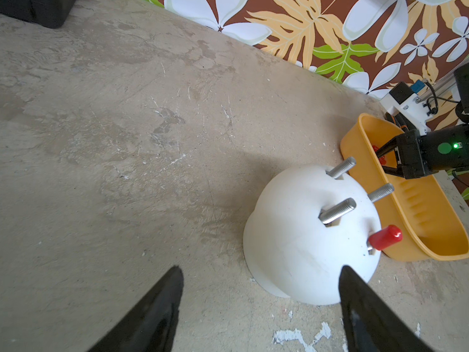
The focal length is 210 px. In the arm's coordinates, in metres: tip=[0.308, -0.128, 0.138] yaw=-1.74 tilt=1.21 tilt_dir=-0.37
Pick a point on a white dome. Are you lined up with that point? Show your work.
White dome: pixel (290, 242)
Where the gripper would land if lowered straight down: (196, 311)
Gap right in the picture ≈ 0.042 m
Gap up in the picture ≈ 0.034 m
Picture right, in the arm's axes = (cos(yaw), sin(yaw)) = (cos(-1.74), sin(-1.74)) = (-0.168, -0.986)
Picture up, in the arm's axes = (-sin(yaw), cos(yaw)) = (0.986, -0.168)
Move = gap right · picture right + gap up · picture up = 0.042 · (-0.168, -0.986) + 0.034 · (0.986, -0.168) = (0.026, -0.047) m
New position = tip + move = (0.308, -0.128) + (0.026, -0.047) = (0.334, -0.175) m
Distance to move = √(0.026² + (-0.047)²) = 0.054 m
Lined up (within 0.02 m)? 0.054 ≥ 0.02, so no
